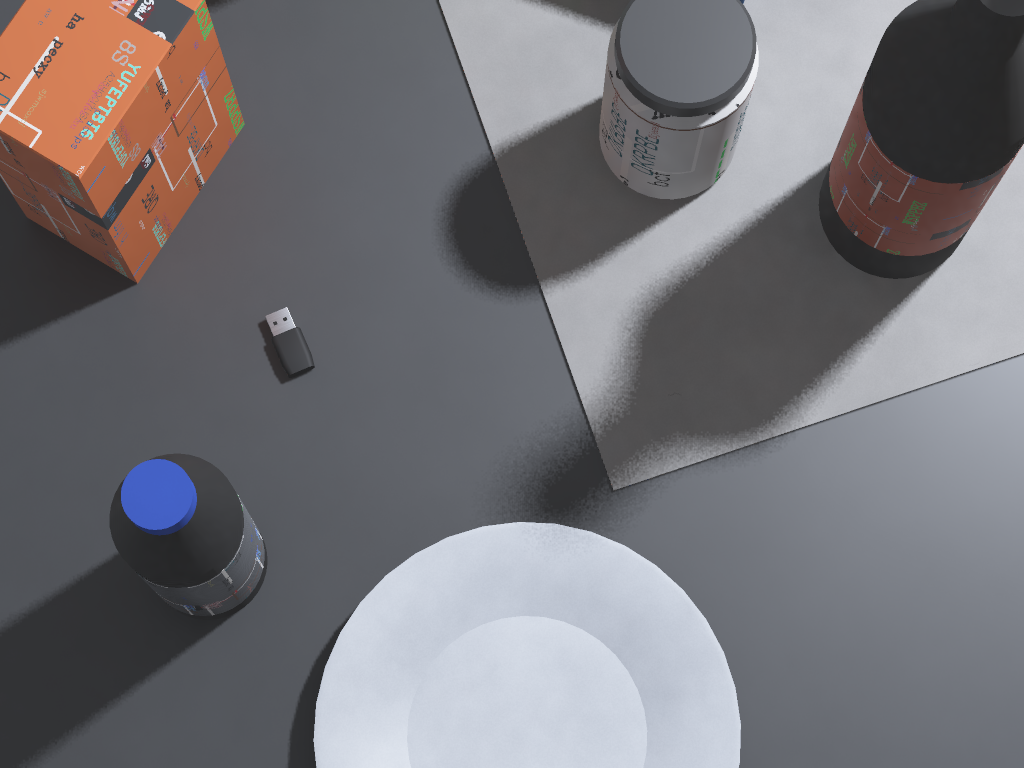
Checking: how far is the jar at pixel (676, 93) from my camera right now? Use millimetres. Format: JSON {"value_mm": 1055}
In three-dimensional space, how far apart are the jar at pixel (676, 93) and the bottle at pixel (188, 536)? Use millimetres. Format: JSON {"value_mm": 296}
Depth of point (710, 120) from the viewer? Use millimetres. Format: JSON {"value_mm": 1072}
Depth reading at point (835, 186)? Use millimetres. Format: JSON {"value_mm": 1125}
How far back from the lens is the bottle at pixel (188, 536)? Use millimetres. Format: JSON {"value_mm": 992}
